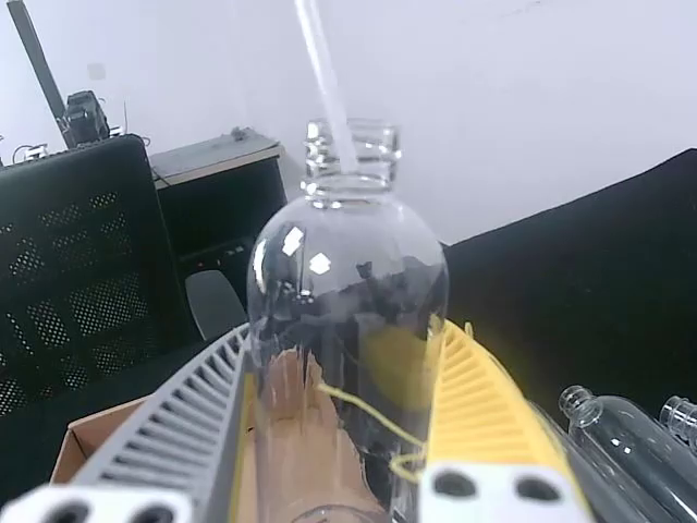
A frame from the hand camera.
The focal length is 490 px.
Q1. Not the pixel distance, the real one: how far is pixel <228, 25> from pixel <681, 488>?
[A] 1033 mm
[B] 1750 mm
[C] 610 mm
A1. B

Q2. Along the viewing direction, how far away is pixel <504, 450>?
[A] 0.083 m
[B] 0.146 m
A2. A

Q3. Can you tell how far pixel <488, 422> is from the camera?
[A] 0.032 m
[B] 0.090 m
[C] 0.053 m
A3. B

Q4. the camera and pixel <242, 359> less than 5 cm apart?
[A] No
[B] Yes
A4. A

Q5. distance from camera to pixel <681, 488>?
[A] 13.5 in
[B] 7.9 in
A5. B

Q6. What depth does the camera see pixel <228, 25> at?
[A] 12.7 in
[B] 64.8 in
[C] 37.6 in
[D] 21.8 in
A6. B

